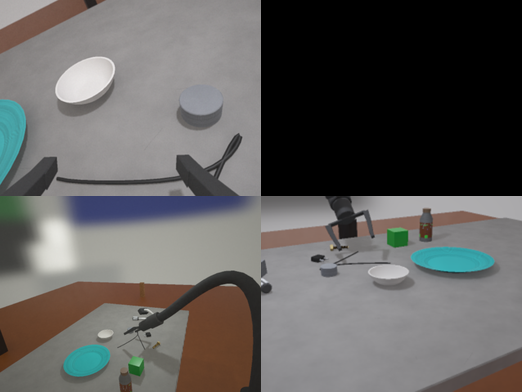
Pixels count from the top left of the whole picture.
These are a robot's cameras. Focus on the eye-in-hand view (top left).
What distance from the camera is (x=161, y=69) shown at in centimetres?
29.4

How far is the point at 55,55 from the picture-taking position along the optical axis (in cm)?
43.4

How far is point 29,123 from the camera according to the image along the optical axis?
0.982ft

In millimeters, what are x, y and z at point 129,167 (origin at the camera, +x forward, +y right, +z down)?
(203, -1, 76)

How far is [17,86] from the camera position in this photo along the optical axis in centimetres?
38.8

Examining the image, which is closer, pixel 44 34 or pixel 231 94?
pixel 231 94

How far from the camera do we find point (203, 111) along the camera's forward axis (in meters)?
0.197

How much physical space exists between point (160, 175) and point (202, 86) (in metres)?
0.108

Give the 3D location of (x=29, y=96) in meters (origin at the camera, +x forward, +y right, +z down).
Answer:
(0.351, -0.194, -0.003)

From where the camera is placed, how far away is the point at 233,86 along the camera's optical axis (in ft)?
0.779

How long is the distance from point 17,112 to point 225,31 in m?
0.356

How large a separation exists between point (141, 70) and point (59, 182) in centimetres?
19.8

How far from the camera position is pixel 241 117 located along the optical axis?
20.8 cm

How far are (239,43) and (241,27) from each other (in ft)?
0.139

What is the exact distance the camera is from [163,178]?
0.184m
